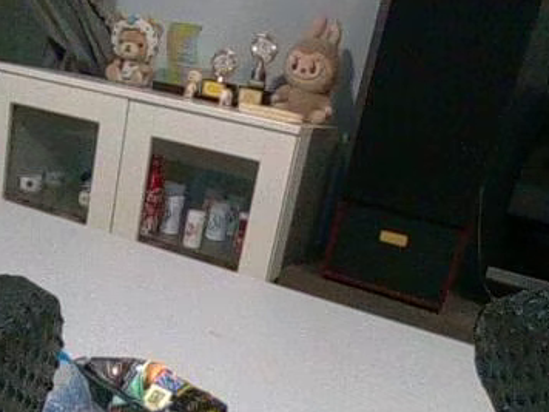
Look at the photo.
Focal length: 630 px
Of point (10, 363) and point (84, 388), the lower depth value goes to point (10, 363).
The segment joining point (84, 388) and point (6, 398) has a length of 32.7 centimeters.
The distance from the camera to point (6, 398) is 7.2 centimeters.
Looking through the camera, point (506, 375) is about 9.5 centimeters away.
